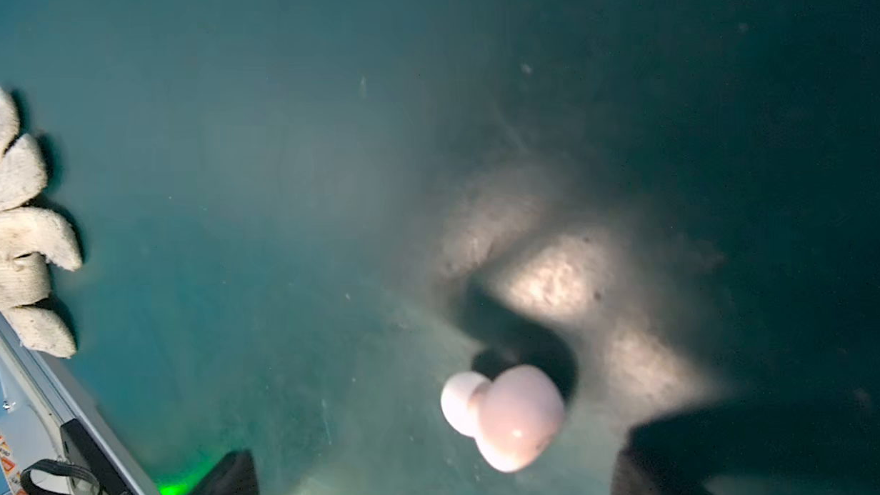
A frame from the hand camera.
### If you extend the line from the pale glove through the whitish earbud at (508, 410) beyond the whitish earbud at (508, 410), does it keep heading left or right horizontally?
Right.

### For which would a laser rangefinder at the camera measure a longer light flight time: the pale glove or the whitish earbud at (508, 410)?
The pale glove.

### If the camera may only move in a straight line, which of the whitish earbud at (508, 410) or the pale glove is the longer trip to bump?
The pale glove.

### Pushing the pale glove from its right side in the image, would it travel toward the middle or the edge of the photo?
The edge.

